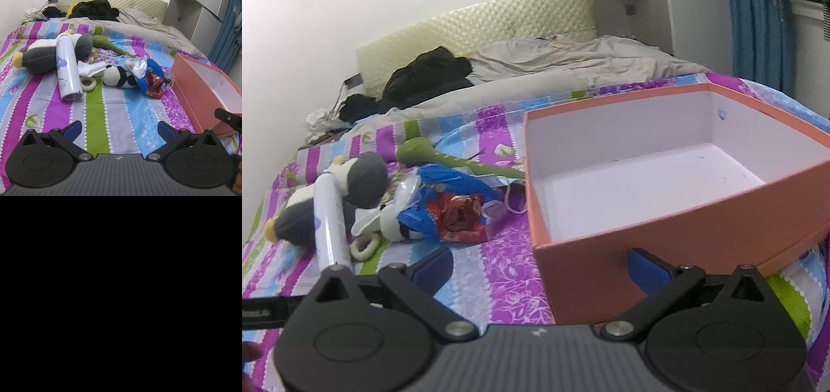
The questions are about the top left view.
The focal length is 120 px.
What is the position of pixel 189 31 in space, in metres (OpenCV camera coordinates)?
(1.248, -1.200, 1.591)

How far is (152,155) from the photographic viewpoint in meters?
0.060

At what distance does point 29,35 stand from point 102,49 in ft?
1.667

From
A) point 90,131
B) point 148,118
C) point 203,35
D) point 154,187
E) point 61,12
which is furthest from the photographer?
point 203,35

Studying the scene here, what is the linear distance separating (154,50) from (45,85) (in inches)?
23.28

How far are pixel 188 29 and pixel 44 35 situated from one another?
220.6 centimetres

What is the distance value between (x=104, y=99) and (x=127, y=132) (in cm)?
11.0

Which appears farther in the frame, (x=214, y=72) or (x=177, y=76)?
(x=214, y=72)

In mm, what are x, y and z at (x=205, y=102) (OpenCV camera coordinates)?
(221, 13, 248)

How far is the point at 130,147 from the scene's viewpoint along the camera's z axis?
8.92 inches

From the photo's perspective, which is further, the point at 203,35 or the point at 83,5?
the point at 203,35

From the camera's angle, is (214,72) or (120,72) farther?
(214,72)

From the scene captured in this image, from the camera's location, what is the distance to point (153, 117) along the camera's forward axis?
295mm

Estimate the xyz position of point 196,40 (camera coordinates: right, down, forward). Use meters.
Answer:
(1.391, -1.035, 1.605)

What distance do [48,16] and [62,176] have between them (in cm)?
187.0

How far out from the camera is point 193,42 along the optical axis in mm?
1634

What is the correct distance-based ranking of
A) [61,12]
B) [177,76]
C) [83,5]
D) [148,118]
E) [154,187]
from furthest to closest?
[61,12] > [83,5] > [177,76] > [148,118] > [154,187]

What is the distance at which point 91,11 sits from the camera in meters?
0.794

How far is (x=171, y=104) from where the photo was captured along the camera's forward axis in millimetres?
335

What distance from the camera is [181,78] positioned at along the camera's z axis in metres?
0.377

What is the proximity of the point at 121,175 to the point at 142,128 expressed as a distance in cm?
23.1

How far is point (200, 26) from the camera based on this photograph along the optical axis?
138.4 centimetres

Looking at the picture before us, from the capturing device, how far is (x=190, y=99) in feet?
1.037
